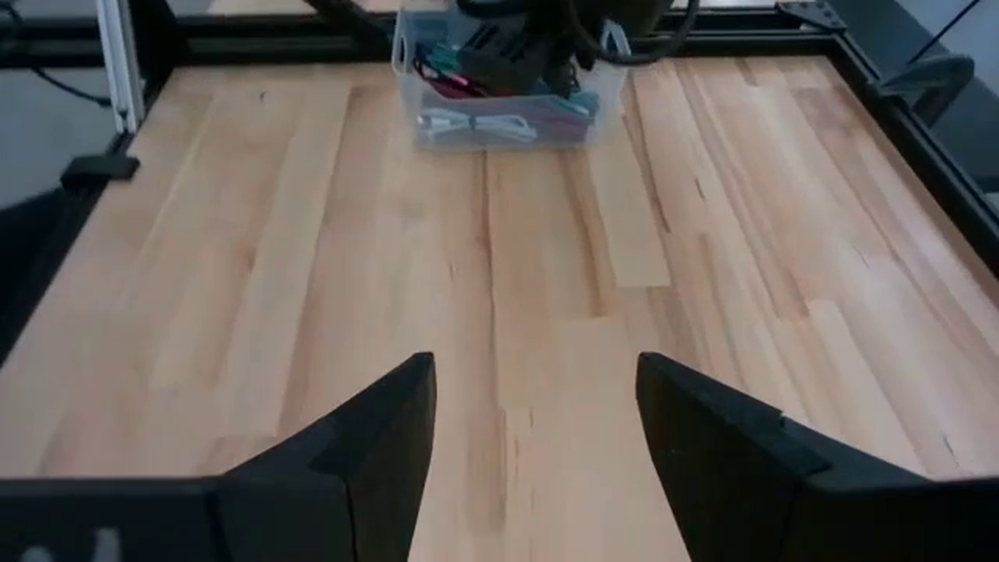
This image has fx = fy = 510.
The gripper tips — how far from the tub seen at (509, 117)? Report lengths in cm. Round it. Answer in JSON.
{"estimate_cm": 38}
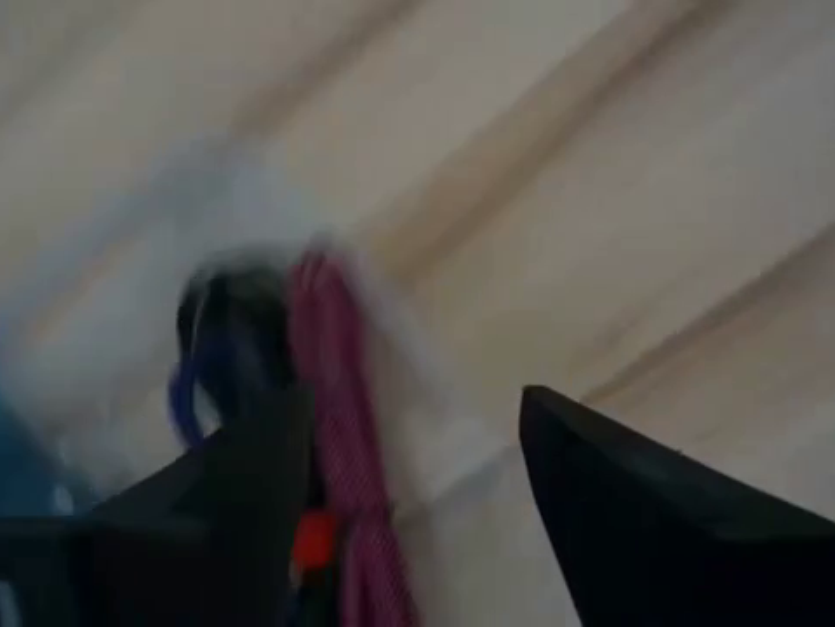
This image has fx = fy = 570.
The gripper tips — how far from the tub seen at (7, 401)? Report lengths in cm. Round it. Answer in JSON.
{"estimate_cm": 19}
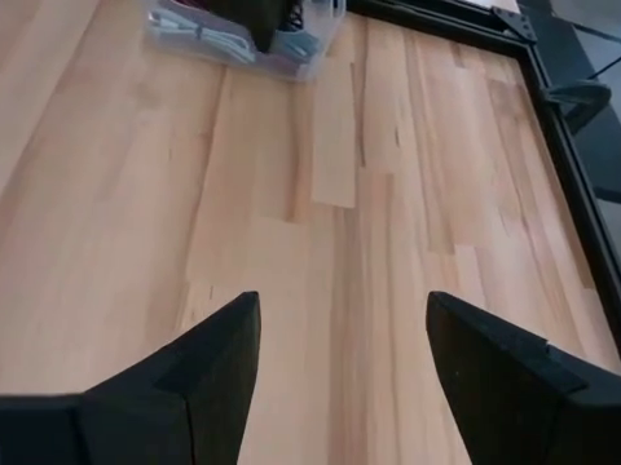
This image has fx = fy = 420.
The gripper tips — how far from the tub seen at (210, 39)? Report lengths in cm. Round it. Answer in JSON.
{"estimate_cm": 40}
